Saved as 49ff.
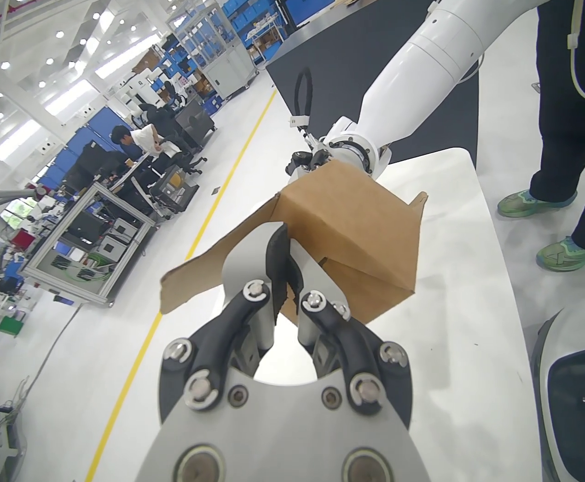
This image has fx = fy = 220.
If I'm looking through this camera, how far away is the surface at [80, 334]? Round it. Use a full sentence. From the viewpoint of this photo, the surface at [80, 334] is 244 cm away.
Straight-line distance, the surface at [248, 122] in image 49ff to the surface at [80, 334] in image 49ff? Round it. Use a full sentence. The distance from the surface at [248, 122] in image 49ff to the surface at [80, 334] in image 49ff is 381 cm.
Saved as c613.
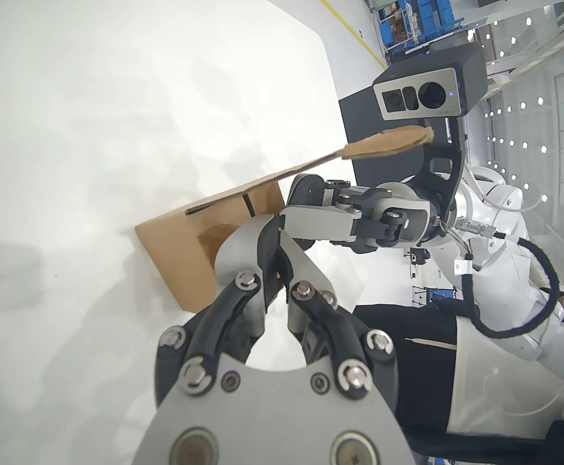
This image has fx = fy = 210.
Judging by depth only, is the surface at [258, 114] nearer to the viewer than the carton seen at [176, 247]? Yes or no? No
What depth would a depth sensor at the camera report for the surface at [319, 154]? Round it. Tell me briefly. The surface at [319, 154] sits 40 cm from the camera.
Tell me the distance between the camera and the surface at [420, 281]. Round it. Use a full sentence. The z-distance from the camera to the surface at [420, 281] is 567 cm.
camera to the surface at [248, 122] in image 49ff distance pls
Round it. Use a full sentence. From the lens, the surface at [248, 122] in image 49ff is about 356 cm away.
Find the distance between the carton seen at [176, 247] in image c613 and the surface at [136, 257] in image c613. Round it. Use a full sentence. Between the carton seen at [176, 247] in image c613 and the surface at [136, 257] in image c613, the distance is 4 cm.
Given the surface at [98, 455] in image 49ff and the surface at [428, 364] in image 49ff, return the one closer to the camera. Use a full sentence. Depth-wise, of the surface at [98, 455] in image 49ff and the surface at [428, 364] in image 49ff, the nearer is the surface at [428, 364] in image 49ff.
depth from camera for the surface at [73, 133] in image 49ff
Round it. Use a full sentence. The distance between the camera and the surface at [73, 133] in image 49ff comes out to 436 cm.
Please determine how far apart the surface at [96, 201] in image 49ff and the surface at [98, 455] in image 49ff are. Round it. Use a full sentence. Going straight from the surface at [96, 201] in image 49ff to the surface at [98, 455] in image 49ff covers 280 cm.
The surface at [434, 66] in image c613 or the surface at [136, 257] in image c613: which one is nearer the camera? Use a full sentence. Of the surface at [434, 66] in image c613 and the surface at [136, 257] in image c613, the lower depth value goes to the surface at [434, 66] in image c613.
